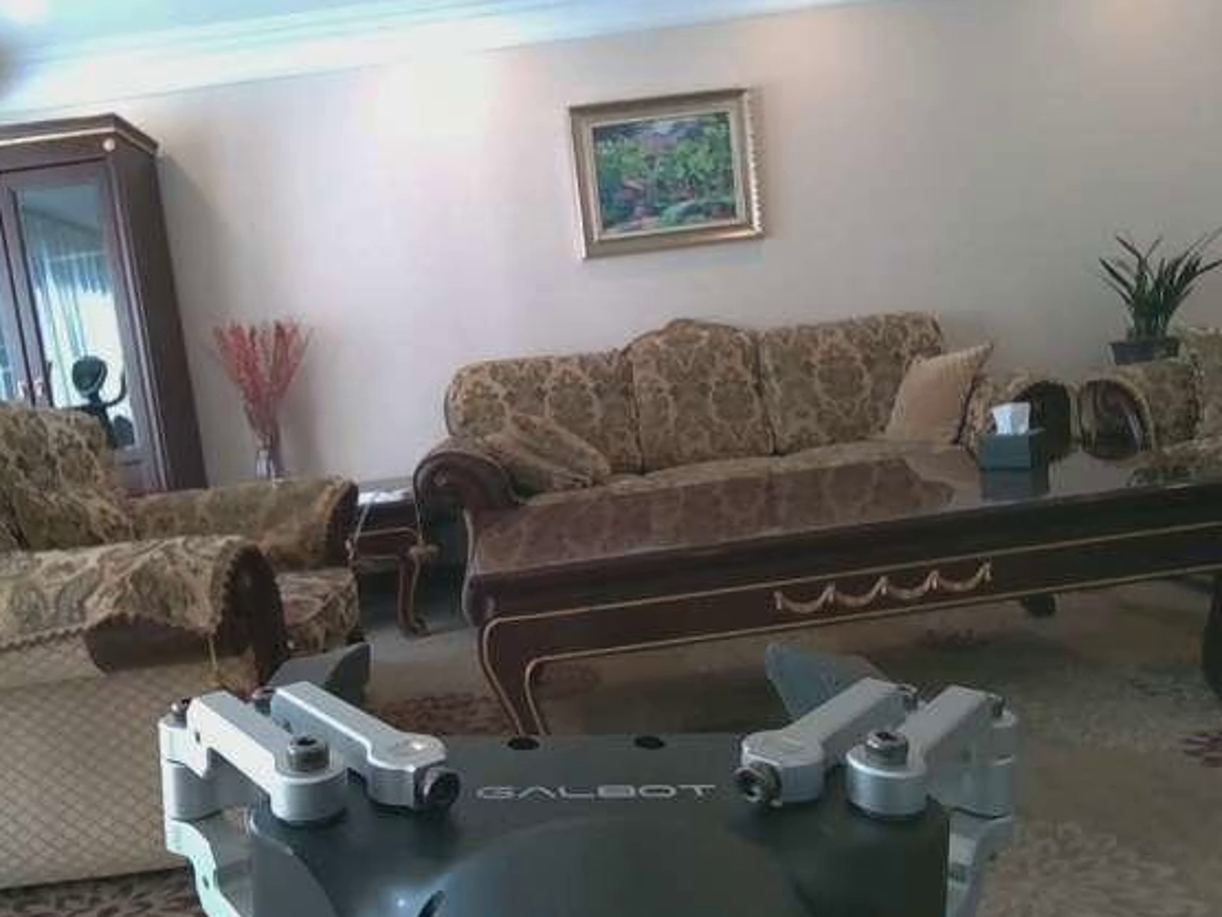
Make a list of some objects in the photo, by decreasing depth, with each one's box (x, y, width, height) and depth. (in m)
framed painting: [569, 90, 194, 167]; 3.748 m
red dried flowers: [213, 321, 97, 128]; 3.713 m
glass vase: [255, 433, 29, 49]; 3.660 m
green potted plant: [1099, 229, 123, 136]; 3.634 m
patterned sofa: [415, 312, 660, 203]; 3.533 m
beige pillow: [884, 343, 109, 101]; 3.216 m
beige pillow: [481, 413, 132, 80]; 3.071 m
wooden side table: [352, 477, 83, 159]; 3.059 m
blue tissue box: [978, 429, 70, 42]; 2.113 m

